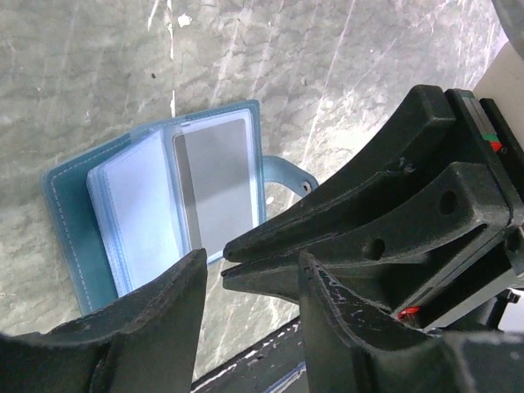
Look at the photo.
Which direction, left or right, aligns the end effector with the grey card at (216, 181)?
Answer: left
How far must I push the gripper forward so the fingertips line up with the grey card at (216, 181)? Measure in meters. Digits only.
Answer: 0.088
